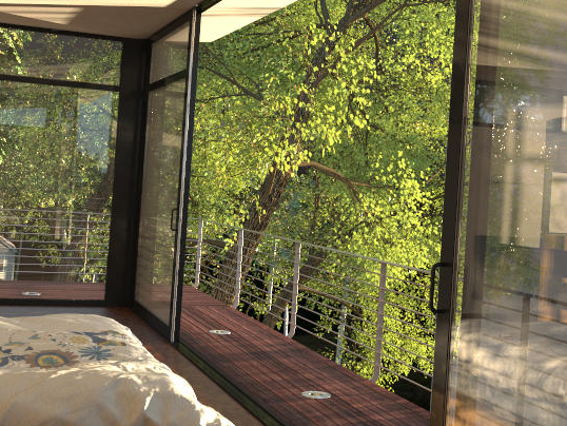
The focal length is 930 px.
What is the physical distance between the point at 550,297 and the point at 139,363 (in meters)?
1.38

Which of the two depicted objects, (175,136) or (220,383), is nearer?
(220,383)

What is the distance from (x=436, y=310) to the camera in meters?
3.09

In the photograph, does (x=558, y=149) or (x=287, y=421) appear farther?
(x=287, y=421)

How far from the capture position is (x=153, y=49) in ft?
27.4

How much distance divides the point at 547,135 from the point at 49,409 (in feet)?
5.26

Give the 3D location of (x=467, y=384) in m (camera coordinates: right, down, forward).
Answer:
(0.58, 0.54, 2.94)

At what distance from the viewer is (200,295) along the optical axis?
32.4 feet

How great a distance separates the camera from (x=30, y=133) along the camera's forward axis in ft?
27.6

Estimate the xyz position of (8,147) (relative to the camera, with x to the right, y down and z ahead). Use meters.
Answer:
(-2.43, -0.59, 8.35)

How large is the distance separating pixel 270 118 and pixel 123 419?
8080 mm

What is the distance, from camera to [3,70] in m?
8.30

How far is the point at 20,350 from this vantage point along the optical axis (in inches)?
133

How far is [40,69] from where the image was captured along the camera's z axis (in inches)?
331

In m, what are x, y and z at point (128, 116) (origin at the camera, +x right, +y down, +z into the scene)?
(-1.44, -0.90, 8.66)

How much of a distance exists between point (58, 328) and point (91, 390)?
3.75ft

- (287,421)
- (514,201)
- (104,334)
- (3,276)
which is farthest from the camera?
(3,276)

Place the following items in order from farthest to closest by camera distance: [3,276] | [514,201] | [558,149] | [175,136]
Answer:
[3,276]
[175,136]
[514,201]
[558,149]

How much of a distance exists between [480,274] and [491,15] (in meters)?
0.82

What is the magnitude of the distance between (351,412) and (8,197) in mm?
4464

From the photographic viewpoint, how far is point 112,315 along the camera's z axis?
321 inches

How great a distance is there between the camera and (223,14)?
7453 mm

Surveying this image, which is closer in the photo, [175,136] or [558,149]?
[558,149]
